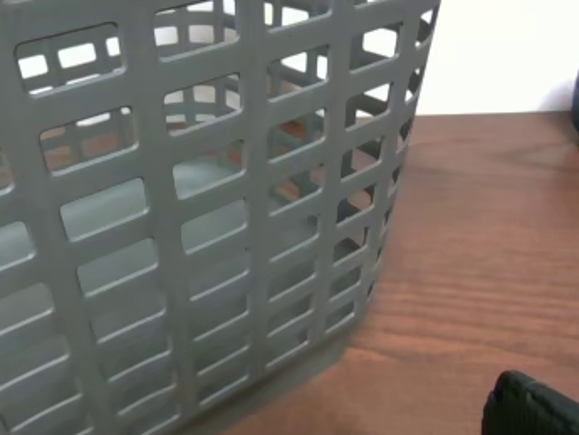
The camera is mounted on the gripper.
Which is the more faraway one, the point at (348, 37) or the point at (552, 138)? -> the point at (552, 138)
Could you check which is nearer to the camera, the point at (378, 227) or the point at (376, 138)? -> the point at (376, 138)
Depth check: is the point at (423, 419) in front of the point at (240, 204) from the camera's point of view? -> nope
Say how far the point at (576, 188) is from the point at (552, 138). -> roughly 9.5 cm
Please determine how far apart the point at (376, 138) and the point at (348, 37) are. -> roughly 5.0 cm
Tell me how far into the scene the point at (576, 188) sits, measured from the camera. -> roughly 47.1 cm
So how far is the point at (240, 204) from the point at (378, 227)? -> roughly 7.5 cm
